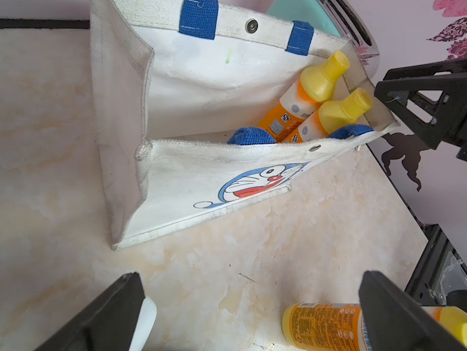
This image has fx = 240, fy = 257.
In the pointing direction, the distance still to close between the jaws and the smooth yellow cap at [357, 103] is 0.217 m.
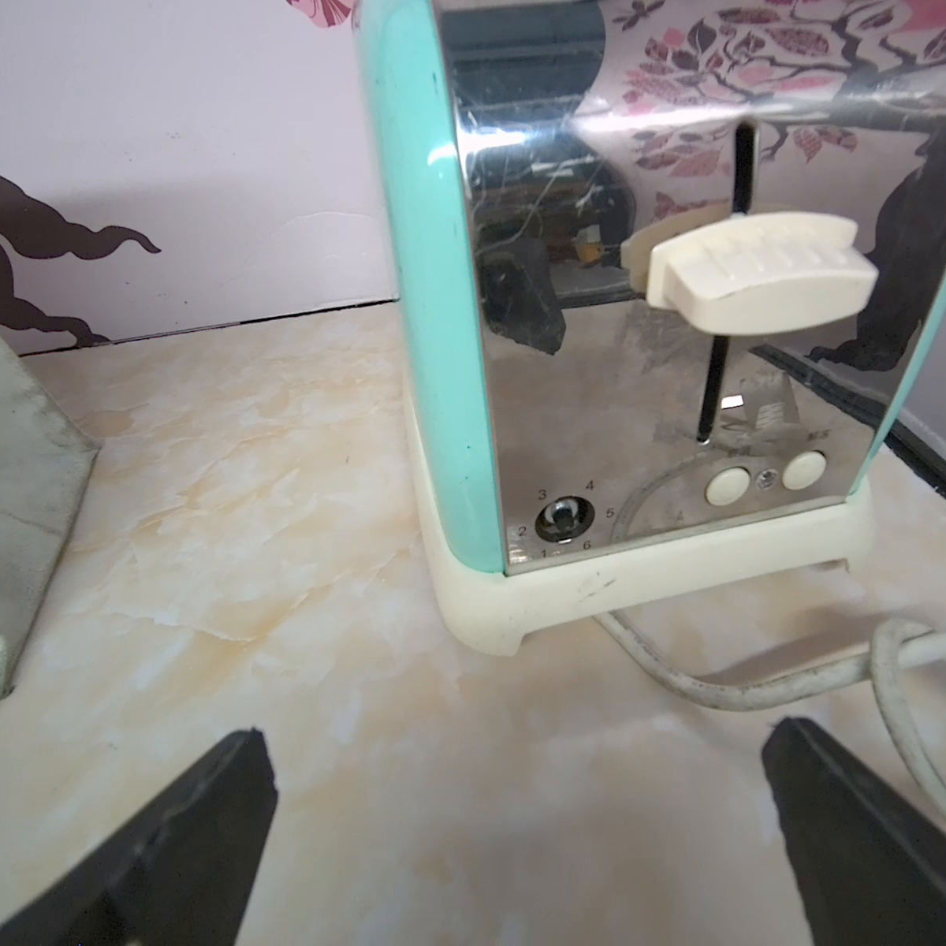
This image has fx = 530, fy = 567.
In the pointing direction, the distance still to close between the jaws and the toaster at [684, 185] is 0.082 m.
